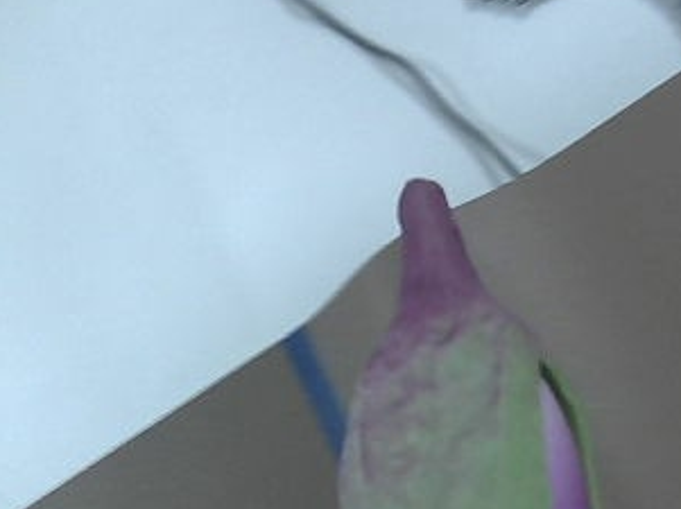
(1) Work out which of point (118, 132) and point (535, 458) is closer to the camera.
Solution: Point (535, 458) is in front.
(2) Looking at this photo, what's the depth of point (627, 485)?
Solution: Depth: 10.5 in.
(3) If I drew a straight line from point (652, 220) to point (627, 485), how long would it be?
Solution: Roughly 2.9 in in a straight line.
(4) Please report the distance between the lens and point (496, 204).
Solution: I'd say 12.3 in.
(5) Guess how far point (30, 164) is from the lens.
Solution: It's 18.0 in away.
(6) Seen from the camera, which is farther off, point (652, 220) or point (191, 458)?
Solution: Point (191, 458), it's more distant.
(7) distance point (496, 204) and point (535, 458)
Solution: They're about 8.3 in apart.
